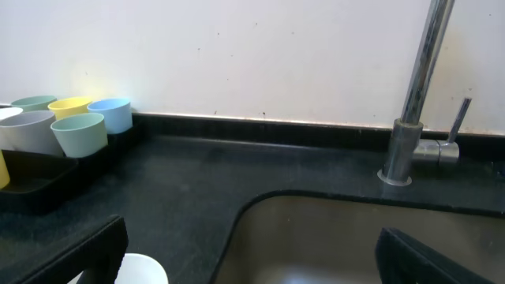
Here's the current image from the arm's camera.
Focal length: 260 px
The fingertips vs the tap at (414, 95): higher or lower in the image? lower
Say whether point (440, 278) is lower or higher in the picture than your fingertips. lower
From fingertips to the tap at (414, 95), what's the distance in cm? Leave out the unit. 33
